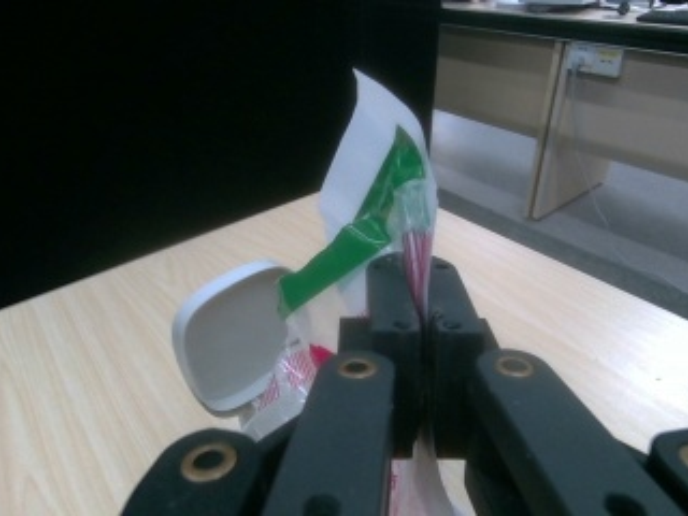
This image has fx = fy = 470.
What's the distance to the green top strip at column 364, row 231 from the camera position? 13.2 cm.
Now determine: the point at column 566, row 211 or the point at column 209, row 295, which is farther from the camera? The point at column 566, row 211.
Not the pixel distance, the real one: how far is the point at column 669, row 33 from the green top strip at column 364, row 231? 129.2 cm.
